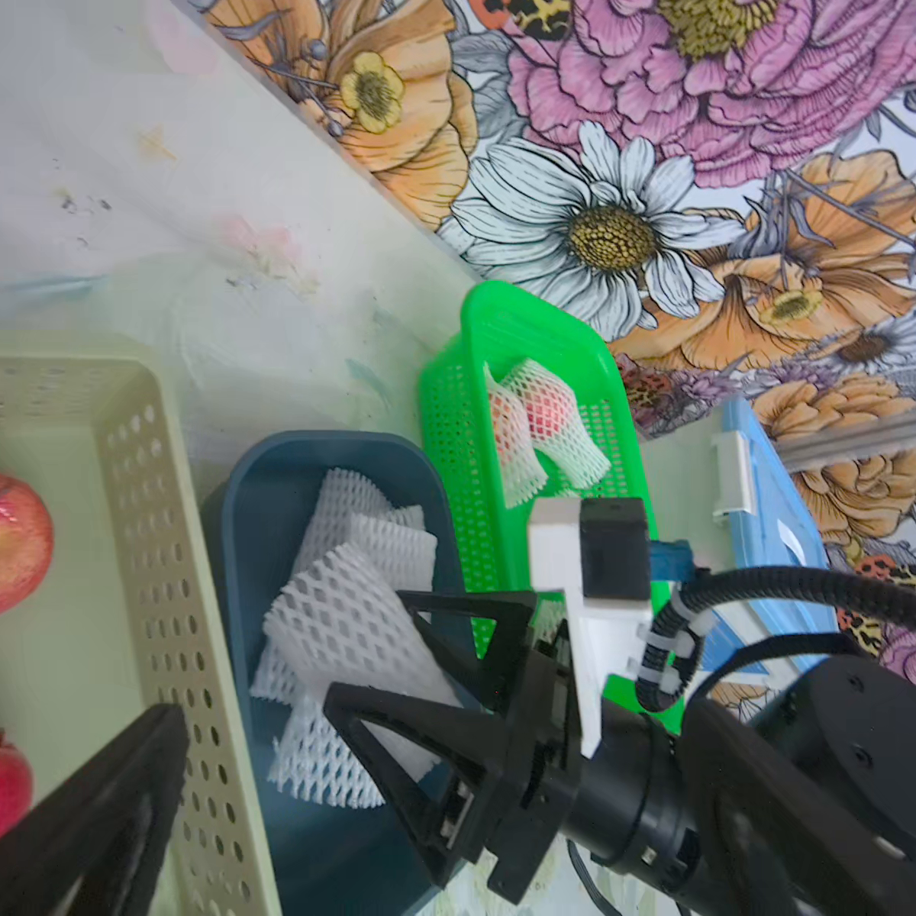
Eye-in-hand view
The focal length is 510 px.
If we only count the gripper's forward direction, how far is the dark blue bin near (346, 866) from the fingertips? 4.0 inches
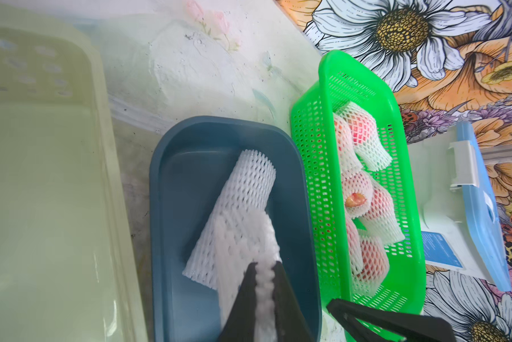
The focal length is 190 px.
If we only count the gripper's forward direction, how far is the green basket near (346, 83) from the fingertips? 11.2 inches
